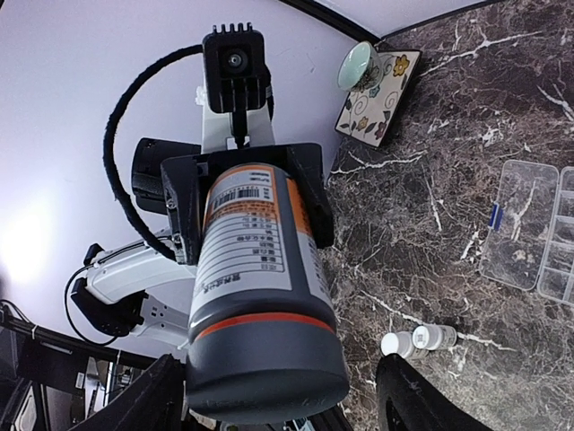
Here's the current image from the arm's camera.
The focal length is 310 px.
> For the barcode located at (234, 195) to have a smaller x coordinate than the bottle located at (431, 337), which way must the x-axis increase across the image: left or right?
Right.
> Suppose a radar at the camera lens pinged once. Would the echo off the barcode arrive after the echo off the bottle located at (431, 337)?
No.
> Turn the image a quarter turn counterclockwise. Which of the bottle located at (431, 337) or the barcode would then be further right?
The bottle.
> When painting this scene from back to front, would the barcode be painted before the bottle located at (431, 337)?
No.
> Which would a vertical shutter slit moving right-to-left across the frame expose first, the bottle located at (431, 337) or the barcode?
The bottle.
